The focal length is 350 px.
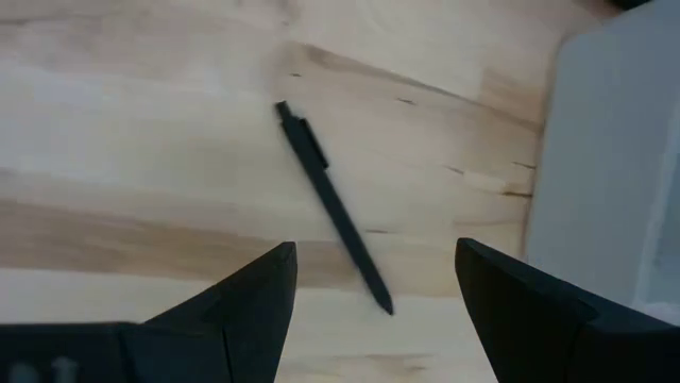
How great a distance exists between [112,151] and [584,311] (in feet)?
0.590

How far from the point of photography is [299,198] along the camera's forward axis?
18.9cm

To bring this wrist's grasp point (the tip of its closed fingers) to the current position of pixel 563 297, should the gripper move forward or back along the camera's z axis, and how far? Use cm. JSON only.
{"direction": "back", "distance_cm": 4.3}

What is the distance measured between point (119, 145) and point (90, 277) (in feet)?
0.210

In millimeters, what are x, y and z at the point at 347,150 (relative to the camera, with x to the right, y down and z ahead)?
(3, -25, 194)

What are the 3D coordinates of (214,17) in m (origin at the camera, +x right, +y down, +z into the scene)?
(-0.060, -0.082, 0.159)

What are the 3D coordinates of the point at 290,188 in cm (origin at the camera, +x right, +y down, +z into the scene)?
(-2.9, -0.3, 18.7)

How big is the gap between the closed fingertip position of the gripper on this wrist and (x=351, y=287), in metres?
0.108

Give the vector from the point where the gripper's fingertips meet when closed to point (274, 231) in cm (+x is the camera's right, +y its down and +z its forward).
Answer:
(-4.8, 0.1, 7.8)

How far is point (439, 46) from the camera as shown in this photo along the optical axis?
201 mm

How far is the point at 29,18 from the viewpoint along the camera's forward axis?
13.7cm

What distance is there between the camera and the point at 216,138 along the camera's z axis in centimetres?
16.9

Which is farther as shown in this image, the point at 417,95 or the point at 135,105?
the point at 417,95

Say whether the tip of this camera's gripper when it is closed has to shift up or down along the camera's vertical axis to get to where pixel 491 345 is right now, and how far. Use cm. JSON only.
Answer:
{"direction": "down", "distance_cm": 1.9}

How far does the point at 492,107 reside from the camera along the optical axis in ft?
0.731

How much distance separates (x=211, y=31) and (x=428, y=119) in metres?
0.127

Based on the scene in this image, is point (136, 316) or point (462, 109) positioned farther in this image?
point (462, 109)

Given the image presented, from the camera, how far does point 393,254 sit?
0.217m

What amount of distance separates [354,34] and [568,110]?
0.484 feet

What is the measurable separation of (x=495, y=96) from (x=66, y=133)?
23.4 cm

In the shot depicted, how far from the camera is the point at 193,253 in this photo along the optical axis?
175 mm

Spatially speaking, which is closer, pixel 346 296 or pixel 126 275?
pixel 126 275

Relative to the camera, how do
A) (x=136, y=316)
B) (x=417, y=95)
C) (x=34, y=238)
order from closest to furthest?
(x=34, y=238) → (x=136, y=316) → (x=417, y=95)

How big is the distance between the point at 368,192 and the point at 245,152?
73mm

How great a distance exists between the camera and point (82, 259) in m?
0.158

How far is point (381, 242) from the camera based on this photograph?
0.213 metres

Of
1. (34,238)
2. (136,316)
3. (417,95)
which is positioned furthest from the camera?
(417,95)
